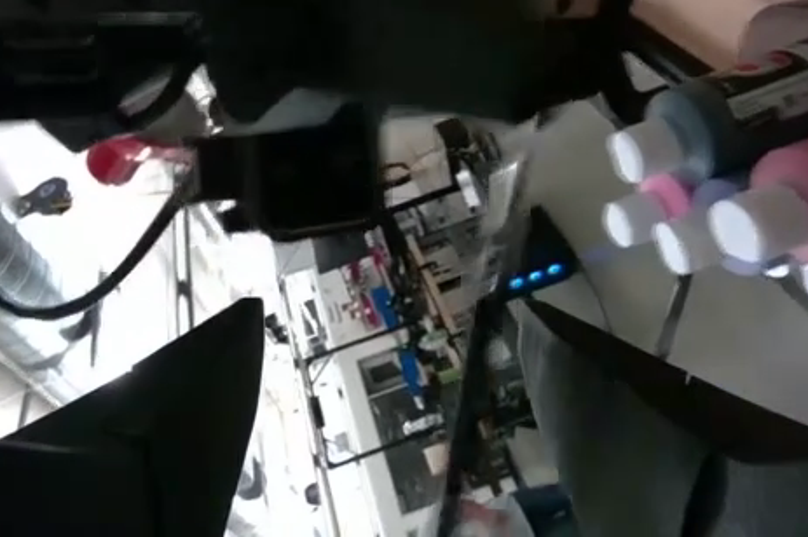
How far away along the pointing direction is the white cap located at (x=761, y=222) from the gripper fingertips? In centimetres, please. roughly 10.2 cm
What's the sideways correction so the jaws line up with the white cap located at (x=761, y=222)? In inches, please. 5.6 in to the right
